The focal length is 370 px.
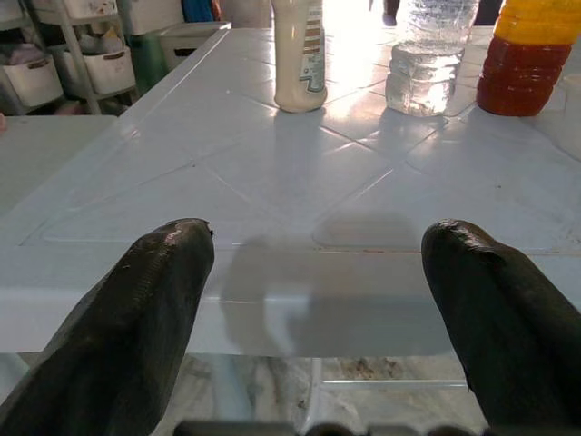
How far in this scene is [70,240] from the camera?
7.56 inches

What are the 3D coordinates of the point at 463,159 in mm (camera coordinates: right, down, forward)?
(124, -44, 270)

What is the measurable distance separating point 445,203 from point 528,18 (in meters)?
0.203

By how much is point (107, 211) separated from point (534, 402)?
21.5 cm

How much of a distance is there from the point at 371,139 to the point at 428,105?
77mm

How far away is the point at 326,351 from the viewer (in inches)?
6.68

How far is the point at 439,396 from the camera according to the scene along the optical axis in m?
0.865

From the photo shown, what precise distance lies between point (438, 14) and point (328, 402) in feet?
2.671

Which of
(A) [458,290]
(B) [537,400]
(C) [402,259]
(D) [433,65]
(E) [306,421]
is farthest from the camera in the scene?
(E) [306,421]

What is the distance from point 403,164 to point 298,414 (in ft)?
2.447

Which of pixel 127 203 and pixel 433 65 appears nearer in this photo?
pixel 127 203

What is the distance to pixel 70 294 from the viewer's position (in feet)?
0.539

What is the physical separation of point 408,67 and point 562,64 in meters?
0.133

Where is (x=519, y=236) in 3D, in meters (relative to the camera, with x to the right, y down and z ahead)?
(0.119, 0.009, 0.195)

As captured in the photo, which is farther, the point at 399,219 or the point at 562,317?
the point at 399,219

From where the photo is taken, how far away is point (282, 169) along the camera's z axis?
25.6 cm

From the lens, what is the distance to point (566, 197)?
227 mm

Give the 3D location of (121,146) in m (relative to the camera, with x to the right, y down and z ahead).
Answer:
(-0.135, -0.057, 0.288)

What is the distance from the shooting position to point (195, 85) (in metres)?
0.424

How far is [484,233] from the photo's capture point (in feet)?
0.286

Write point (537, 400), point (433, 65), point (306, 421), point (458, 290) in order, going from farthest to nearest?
1. point (306, 421)
2. point (433, 65)
3. point (458, 290)
4. point (537, 400)

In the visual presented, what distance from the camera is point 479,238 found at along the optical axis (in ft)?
0.272

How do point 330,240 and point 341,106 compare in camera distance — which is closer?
point 330,240
